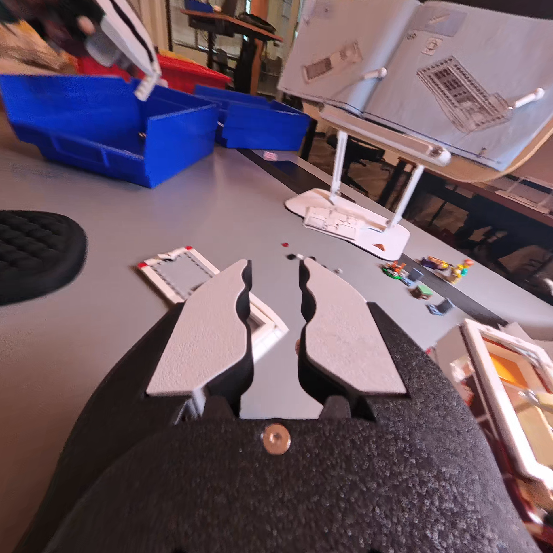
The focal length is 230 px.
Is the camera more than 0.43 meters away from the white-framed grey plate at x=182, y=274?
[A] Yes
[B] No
B
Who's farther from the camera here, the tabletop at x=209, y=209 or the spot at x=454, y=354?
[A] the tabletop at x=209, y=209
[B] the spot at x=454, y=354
A
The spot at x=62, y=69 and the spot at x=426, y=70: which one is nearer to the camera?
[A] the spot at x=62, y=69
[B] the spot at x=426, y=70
B
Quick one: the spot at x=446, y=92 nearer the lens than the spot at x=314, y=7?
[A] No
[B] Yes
B
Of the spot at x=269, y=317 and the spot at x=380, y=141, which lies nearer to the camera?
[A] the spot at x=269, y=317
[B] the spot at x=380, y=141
A
